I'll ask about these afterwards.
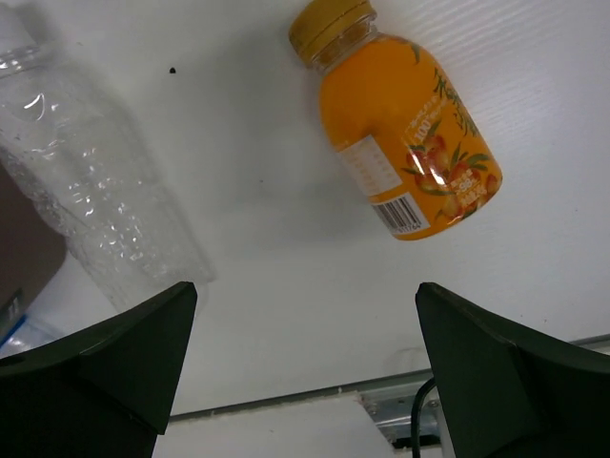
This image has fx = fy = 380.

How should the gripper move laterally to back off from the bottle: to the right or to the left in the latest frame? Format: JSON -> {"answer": "right"}
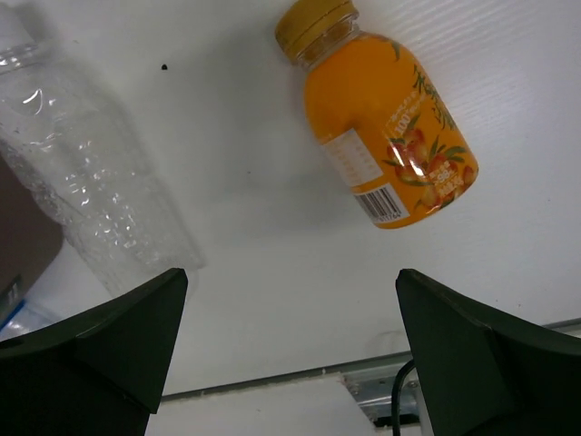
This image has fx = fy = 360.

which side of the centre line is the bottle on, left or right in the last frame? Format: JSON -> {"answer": "left"}
